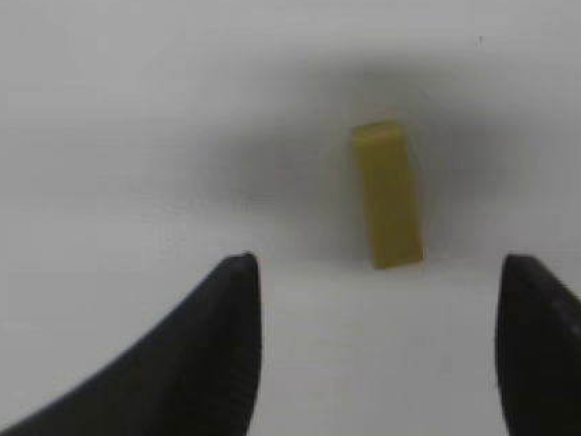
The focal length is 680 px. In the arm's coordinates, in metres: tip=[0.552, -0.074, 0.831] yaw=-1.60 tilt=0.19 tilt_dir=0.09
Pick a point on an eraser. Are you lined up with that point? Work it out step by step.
Eraser: pixel (387, 193)
Going straight down, the gripper lands at: (379, 238)
Error right in the picture ≈ 0.002 m
Error up in the picture ≈ 0.011 m
Picture right, in the arm's axes = (cos(yaw), sin(yaw)) = (cos(-1.60), sin(-1.60)) = (-0.029, -1.000)
Picture up, in the arm's axes = (-sin(yaw), cos(yaw)) = (1.000, -0.029)
Move = error right × picture right + error up × picture up = 0.002 × (-0.029, -1.000) + 0.011 × (1.000, -0.029) = (0.011, -0.002) m
New position = tip + move = (0.552, -0.074) + (0.011, -0.002) = (0.563, -0.076) m
Distance to move = √(0.011² + (-0.002)²) = 0.011 m
Lined up (within 0.02 m)? 0.011 < 0.02, so yes
